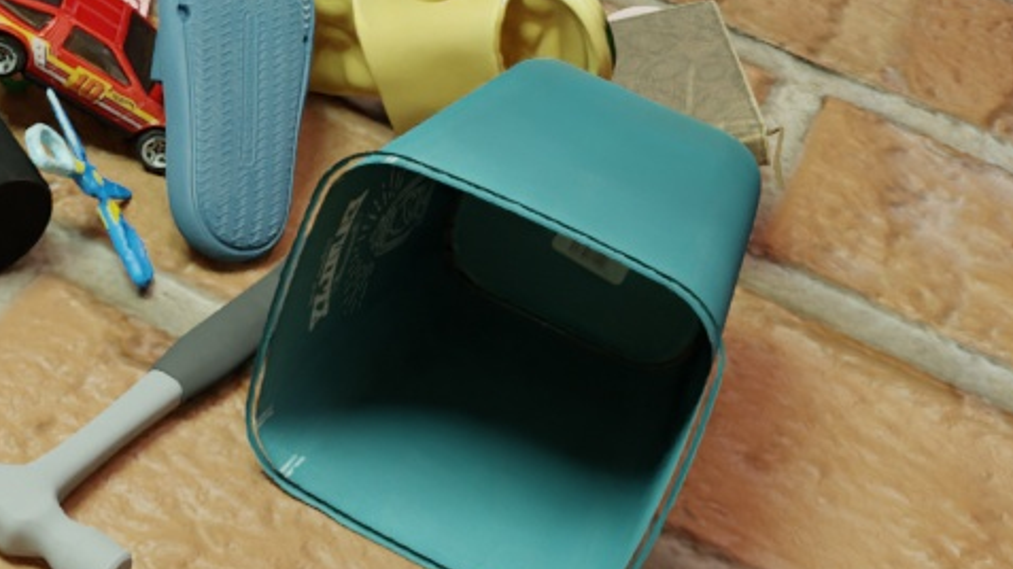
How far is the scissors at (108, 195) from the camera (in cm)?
104.4
